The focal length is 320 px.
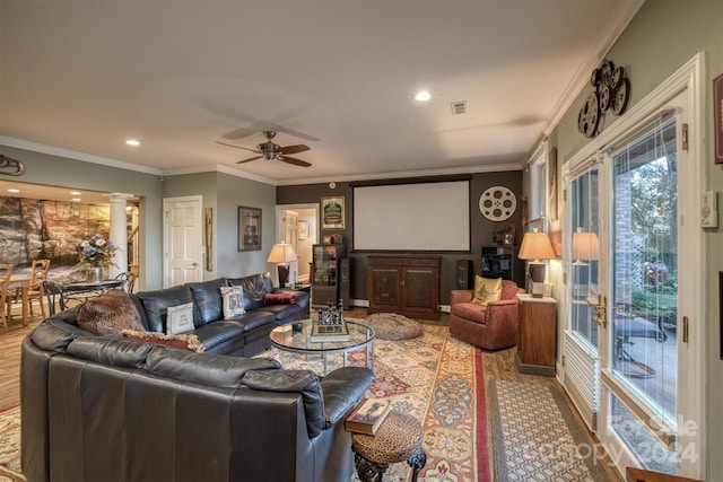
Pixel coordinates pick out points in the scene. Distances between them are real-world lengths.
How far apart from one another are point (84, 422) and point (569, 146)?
12.7 ft

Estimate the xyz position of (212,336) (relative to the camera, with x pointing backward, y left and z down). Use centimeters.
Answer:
(-314, 147, 95)

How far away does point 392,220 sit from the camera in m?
6.34

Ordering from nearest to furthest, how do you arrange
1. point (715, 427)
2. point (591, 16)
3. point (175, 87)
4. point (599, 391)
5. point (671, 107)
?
point (715, 427) < point (671, 107) < point (591, 16) < point (599, 391) < point (175, 87)

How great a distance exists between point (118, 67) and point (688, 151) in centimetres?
350

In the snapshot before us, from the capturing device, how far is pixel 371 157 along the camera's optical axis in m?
5.12

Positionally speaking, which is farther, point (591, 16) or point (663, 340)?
point (591, 16)

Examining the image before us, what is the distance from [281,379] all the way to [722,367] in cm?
161

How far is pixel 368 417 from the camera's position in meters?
1.52

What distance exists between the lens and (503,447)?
6.95 ft

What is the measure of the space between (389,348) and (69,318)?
3148 millimetres

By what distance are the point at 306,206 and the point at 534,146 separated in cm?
447

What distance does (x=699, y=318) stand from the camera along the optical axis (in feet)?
4.04

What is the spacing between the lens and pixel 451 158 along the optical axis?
520 centimetres

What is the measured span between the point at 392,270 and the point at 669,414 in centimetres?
449

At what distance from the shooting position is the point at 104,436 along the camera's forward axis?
1452mm

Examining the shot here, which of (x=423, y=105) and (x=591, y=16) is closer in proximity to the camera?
(x=591, y=16)

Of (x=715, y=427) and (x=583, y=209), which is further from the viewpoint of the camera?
(x=583, y=209)

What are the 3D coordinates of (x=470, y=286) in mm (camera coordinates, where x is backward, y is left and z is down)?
(-5629, -1927, 799)

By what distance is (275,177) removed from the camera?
6801 millimetres

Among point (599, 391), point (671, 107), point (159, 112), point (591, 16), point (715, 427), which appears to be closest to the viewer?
point (715, 427)

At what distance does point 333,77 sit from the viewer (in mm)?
2559

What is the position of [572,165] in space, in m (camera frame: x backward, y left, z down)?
(-2.75, -1.82, -0.65)
